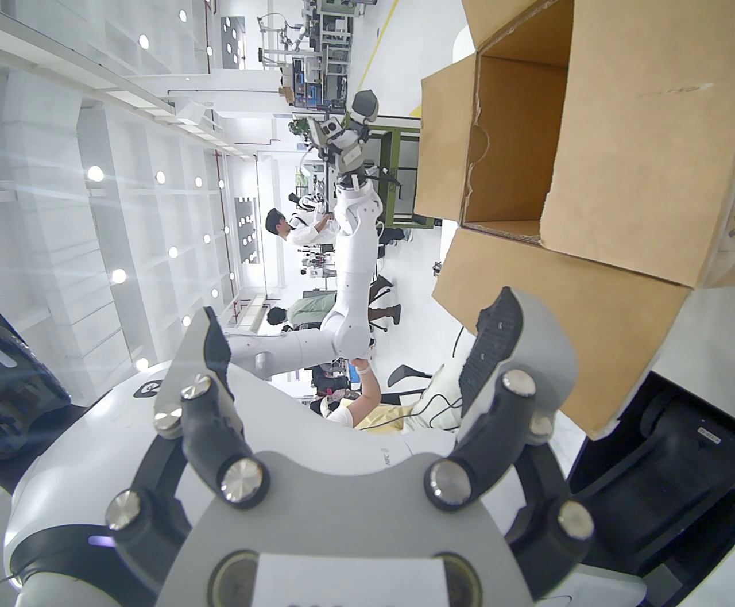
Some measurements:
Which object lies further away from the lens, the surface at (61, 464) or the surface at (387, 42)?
The surface at (387, 42).
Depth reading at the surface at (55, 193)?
343 centimetres.
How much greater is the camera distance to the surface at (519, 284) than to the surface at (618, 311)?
10 centimetres.
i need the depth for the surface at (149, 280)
479 centimetres.
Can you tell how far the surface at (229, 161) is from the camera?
651 centimetres.
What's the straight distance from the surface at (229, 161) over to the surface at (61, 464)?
763 centimetres.
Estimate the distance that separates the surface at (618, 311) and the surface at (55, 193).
553 centimetres.
